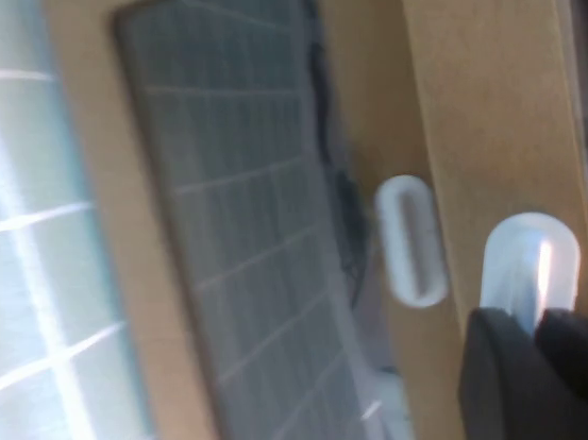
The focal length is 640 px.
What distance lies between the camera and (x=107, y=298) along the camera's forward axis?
0.25 meters

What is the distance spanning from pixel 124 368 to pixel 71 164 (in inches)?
3.28

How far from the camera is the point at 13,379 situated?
0.21 m

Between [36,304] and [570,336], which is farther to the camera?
[36,304]

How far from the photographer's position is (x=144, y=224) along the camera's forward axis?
22.6 cm

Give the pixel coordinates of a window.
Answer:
(231, 207)

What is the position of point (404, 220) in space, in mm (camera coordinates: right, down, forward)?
(31, 0, 180)

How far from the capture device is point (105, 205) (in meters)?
0.23

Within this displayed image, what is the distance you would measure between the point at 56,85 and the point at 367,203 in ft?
0.45

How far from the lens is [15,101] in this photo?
0.23 m

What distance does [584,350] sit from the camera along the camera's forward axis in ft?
0.31

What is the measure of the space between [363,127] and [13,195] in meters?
0.13

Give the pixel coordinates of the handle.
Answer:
(532, 259)

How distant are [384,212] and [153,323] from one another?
0.10 m

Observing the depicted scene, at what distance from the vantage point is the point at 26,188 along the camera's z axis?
22.8 cm

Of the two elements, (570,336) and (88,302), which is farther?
(88,302)

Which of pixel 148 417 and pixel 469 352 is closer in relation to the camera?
pixel 469 352

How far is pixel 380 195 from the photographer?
18.2 cm

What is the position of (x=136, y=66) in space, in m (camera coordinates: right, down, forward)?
(-0.054, -0.053, 0.221)
